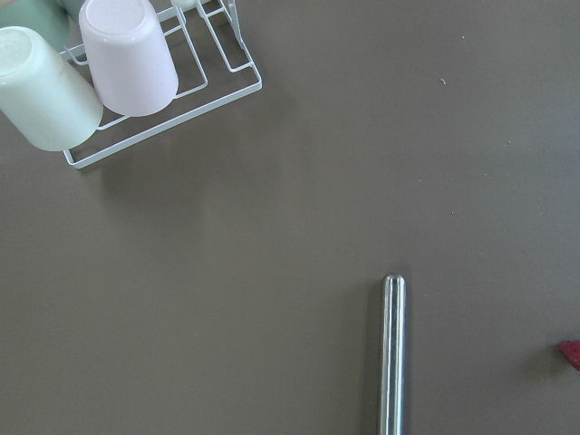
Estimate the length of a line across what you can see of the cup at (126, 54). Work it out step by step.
Actual span ~ 6.5 cm
Edge pixels: (88, 65), (166, 43)
Span in the image = sqrt((166 - 88)**2 + (65 - 43)**2) = 81 px
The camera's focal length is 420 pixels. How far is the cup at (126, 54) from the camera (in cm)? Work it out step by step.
Distance = focal length * actual span / span in the image = 420 * 6.5 / 81 = 33.7 cm
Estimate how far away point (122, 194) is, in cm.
45.6
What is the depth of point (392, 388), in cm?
41.1
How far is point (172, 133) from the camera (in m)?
0.470
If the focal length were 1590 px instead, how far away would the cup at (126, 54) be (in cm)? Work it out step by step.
Distance = focal length * actual span / span in the image = 1590 * 6.5 / 81 = 127.6 cm
